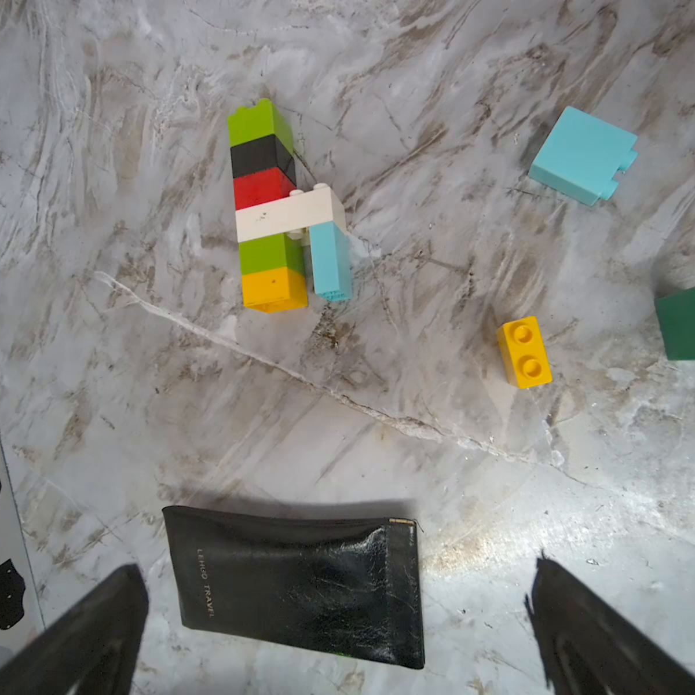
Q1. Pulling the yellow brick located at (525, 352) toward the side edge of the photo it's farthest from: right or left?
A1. Left

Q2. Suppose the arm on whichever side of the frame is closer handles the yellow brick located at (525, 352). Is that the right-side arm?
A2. Yes

